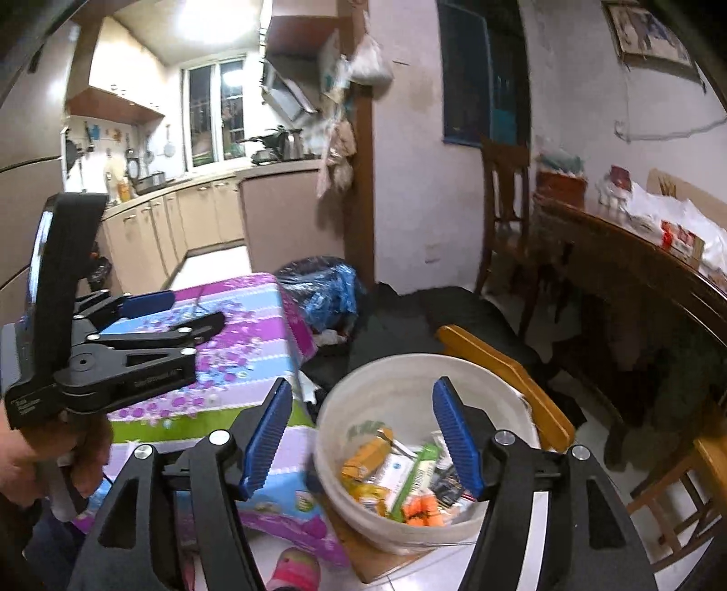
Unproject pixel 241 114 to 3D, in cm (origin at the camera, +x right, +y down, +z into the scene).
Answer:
(-139.0, -222.6, 238.4)

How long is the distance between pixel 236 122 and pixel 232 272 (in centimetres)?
191.5

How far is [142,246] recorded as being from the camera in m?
1.407

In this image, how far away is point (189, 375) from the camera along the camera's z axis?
0.406 feet

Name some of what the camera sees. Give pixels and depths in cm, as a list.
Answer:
- table (255,336): 46.0 cm
- bucket (409,373): 37.1 cm

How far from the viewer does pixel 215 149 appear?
8.089ft

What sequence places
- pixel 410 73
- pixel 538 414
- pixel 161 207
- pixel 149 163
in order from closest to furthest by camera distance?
pixel 538 414, pixel 410 73, pixel 161 207, pixel 149 163

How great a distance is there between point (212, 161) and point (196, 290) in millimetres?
2837

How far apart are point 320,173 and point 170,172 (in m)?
2.424

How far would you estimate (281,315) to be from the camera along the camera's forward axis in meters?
0.525

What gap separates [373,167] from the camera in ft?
3.462

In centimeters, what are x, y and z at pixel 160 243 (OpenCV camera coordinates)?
(-160.7, -52.3, 173.6)

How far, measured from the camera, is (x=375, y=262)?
128.0cm

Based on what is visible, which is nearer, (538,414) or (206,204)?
(538,414)

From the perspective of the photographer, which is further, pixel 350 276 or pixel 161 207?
pixel 161 207

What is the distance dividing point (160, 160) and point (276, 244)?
234.2cm

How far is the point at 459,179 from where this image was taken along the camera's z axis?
47.94 inches

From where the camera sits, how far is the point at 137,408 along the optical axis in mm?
299
